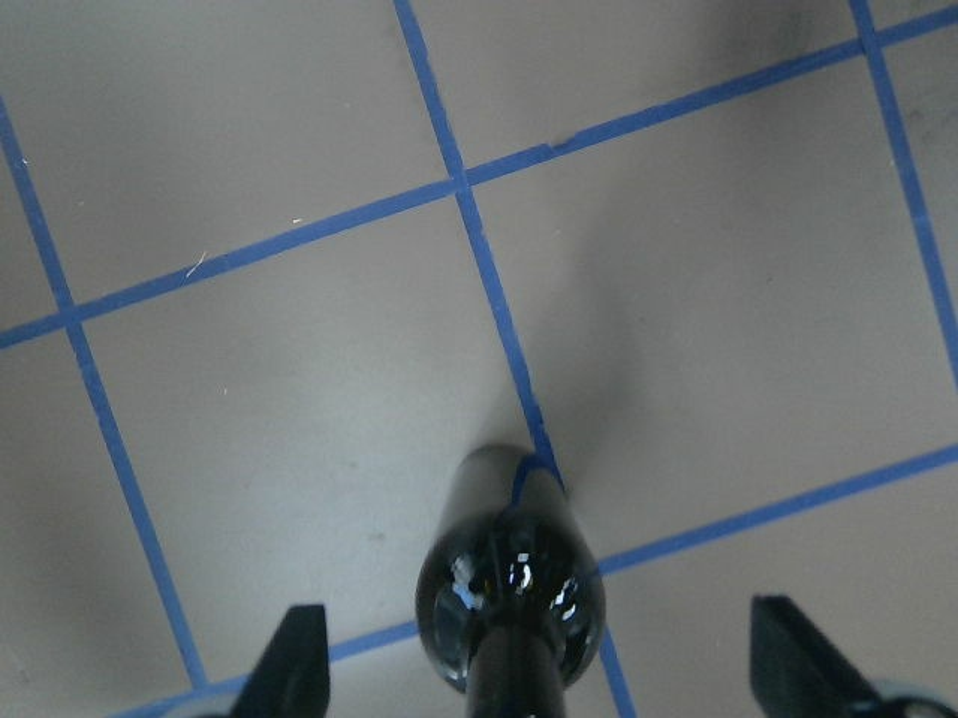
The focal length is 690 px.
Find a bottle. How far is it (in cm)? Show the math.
Location: (511, 594)
Edges: (419, 581), (600, 581)
Size in the image = 600 - 419 = 181 px
Physical size ≈ 6.8 cm
Distance = focal length × physical size / size in the image = 690 × 6.8 / 181 = 25.9 cm
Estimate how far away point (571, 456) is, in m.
0.406
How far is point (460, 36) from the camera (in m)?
0.390
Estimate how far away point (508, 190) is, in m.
0.396
